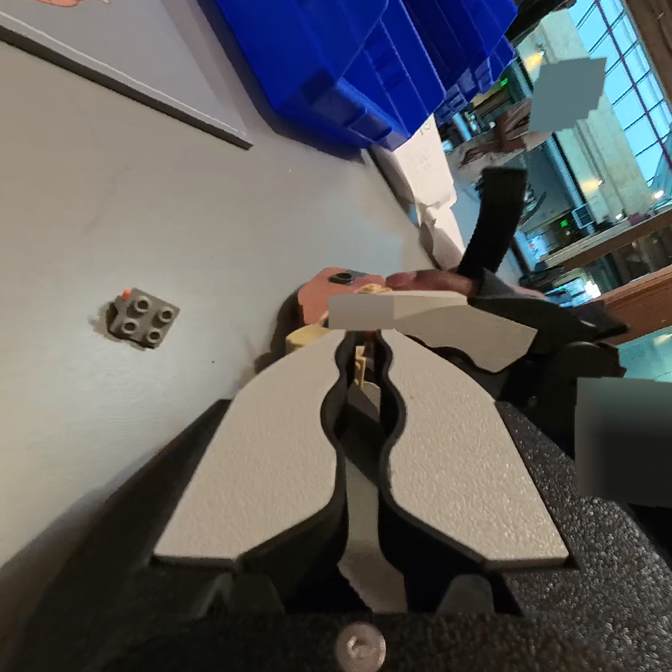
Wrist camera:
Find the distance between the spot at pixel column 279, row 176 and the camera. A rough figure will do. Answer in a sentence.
The spot at pixel column 279, row 176 appears at a camera distance of 11 in.

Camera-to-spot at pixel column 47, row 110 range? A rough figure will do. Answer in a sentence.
From the lens, the spot at pixel column 47, row 110 is about 6 in away.

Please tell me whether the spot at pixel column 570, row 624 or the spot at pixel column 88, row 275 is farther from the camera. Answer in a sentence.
When the spot at pixel column 570, row 624 and the spot at pixel column 88, row 275 are compared by camera distance, the farther is the spot at pixel column 88, row 275.

